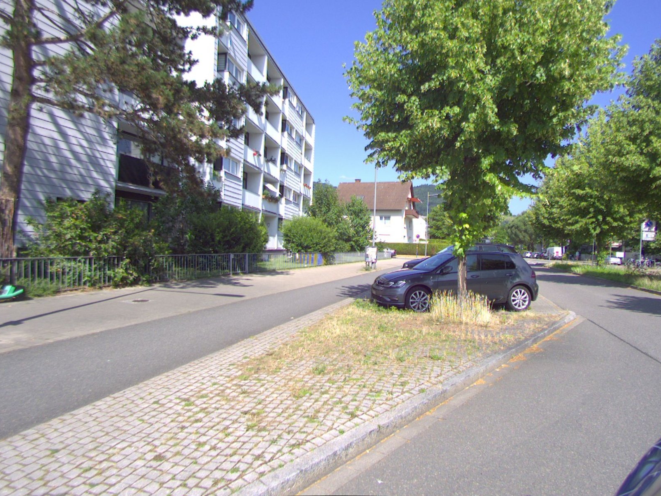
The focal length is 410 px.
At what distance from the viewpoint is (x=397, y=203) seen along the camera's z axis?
6182 centimetres

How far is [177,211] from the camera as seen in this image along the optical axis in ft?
56.5

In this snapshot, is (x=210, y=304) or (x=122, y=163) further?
(x=122, y=163)

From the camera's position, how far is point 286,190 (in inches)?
1382

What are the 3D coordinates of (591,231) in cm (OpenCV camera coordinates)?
(1672, -101, 2601)

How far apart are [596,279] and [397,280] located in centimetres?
1597

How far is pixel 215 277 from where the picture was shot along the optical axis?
14.4 m

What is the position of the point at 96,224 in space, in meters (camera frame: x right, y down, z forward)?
(-6.00, -0.58, 10.61)

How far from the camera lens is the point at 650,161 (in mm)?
14410

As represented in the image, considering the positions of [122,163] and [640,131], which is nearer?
[640,131]

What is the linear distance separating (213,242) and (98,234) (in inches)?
233

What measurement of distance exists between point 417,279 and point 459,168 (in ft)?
9.74

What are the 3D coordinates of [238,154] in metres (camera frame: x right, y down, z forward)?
(-5.41, -5.31, 24.34)

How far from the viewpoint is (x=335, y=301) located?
10.2 m

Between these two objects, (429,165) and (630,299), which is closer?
(429,165)

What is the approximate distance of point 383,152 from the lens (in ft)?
25.2

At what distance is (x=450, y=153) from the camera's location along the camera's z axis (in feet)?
24.0

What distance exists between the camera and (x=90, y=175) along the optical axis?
16.0m

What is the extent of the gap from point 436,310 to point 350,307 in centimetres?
210

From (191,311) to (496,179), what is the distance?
5998 millimetres

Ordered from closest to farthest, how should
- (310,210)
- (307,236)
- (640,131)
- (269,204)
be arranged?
1. (640,131)
2. (307,236)
3. (310,210)
4. (269,204)

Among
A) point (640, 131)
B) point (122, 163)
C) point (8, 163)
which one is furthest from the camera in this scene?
point (122, 163)

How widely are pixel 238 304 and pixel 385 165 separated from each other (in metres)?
4.29
